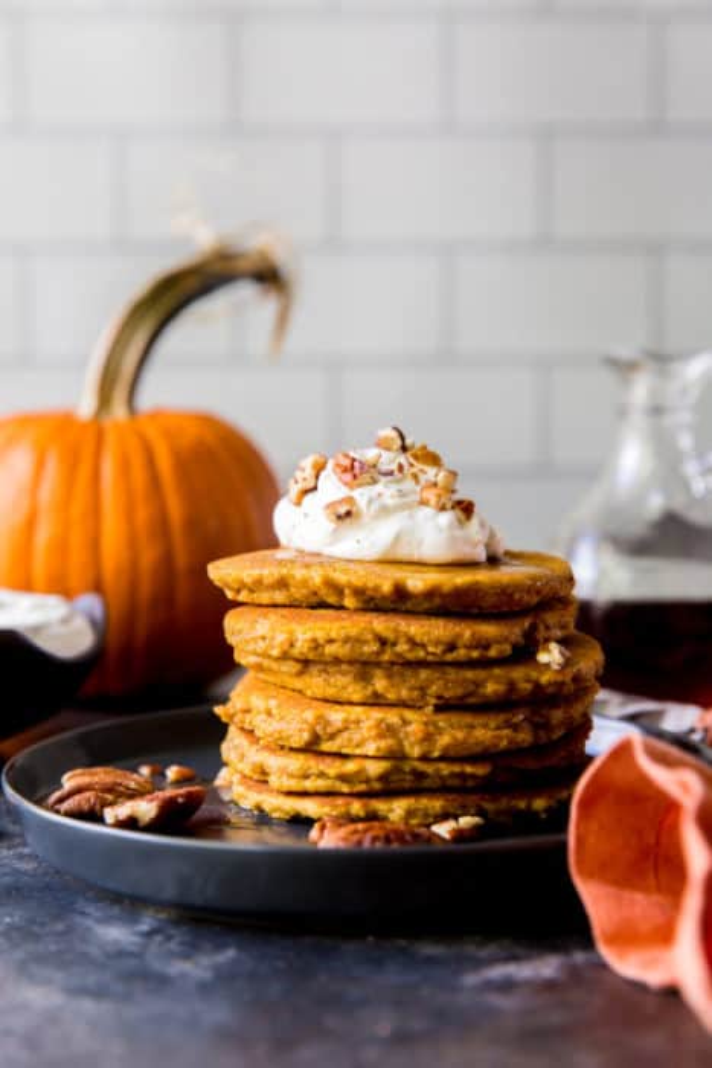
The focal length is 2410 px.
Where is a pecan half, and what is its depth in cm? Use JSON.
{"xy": [368, 835], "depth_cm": 60.1}
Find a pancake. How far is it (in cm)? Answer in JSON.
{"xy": [398, 725], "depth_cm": 63.0}
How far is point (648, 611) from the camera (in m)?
0.816
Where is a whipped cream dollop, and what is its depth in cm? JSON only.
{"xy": [384, 507], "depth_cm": 66.5}
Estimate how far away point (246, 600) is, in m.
0.664
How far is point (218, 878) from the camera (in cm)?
57.9
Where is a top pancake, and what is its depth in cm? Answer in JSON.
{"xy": [394, 583], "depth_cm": 63.1}
